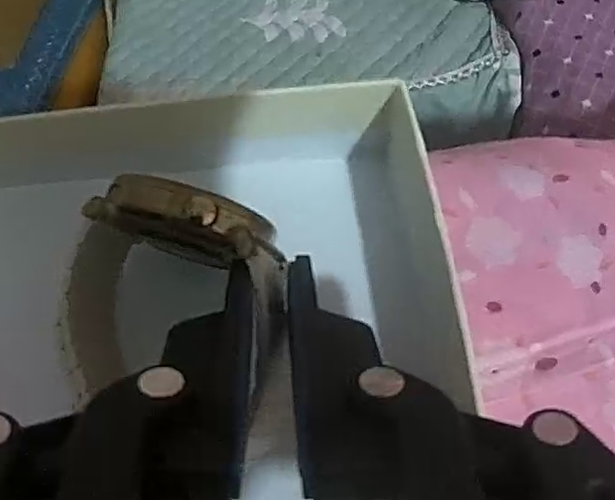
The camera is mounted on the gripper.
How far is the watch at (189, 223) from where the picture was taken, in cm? 12.1 centimetres
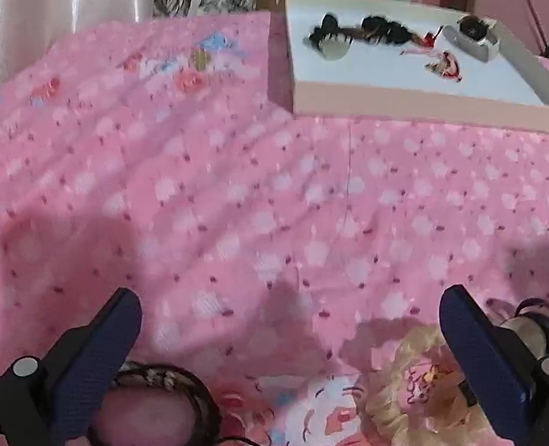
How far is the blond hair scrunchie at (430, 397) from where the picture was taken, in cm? 16.0 centimetres
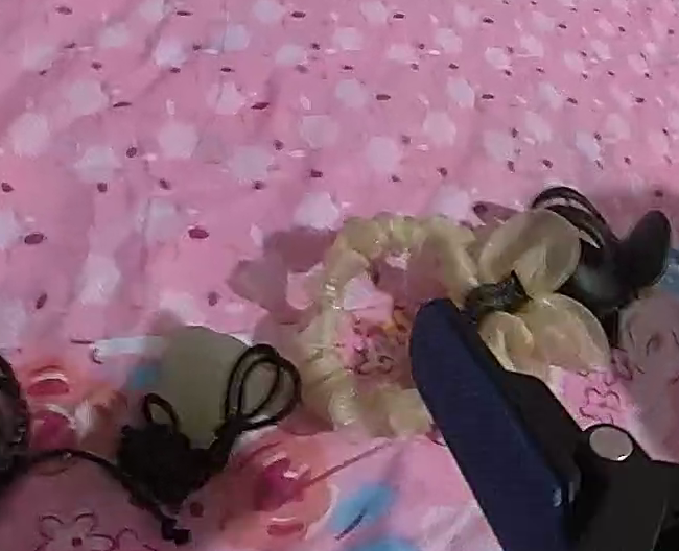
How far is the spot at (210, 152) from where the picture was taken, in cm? 21.5 centimetres
